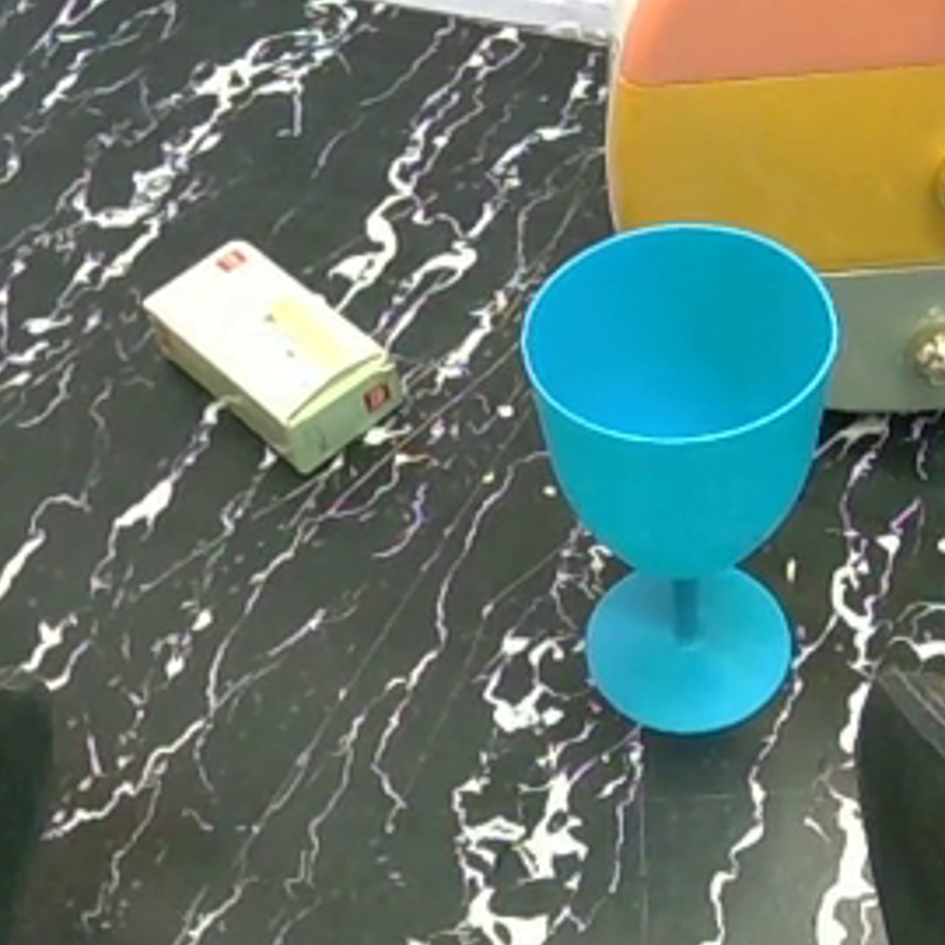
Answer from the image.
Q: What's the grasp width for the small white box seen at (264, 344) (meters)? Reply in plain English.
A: The real width of the small white box seen at (264, 344) is roughly 0.059 m.
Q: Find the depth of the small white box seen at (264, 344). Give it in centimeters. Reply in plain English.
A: The camera is separated from the small white box seen at (264, 344) by 57.5 cm.
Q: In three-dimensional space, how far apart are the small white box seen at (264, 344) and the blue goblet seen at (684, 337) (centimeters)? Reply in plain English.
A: The Euclidean distance from the small white box seen at (264, 344) to the blue goblet seen at (684, 337) measures 22.4 cm.
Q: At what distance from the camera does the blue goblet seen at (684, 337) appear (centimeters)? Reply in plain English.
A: The distance between the lens and the blue goblet seen at (684, 337) is 41.8 cm.
